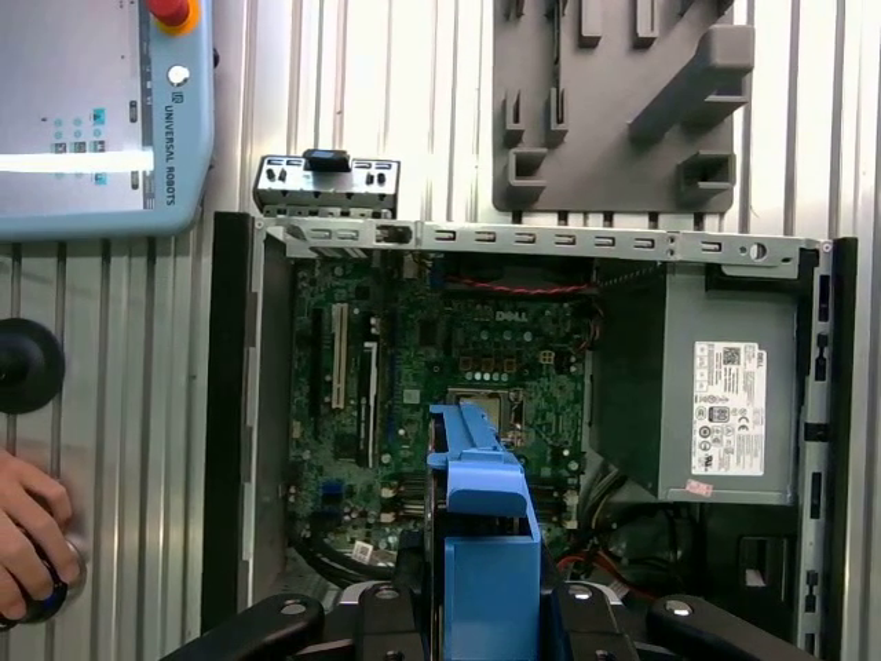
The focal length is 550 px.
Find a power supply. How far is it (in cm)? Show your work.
Pixel: (723, 400)
Opposite edges: (688, 498), (710, 267)
Size in pixels = sqrt((710 - 688)^2 + (498 - 267)^2) = 232 px
Physical size: about 13.4 cm
Depth = focal length * physical size / size in pixels = 550 * 13.4 / 232 = 31.8 cm
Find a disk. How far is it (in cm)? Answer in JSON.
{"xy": [482, 529], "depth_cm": 12.2}
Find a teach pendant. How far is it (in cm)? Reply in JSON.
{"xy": [97, 112], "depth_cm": 43.6}
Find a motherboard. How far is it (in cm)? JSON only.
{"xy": [468, 373], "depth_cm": 44.6}
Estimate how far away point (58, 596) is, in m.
0.446
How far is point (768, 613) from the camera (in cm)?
34.2
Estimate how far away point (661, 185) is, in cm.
46.6
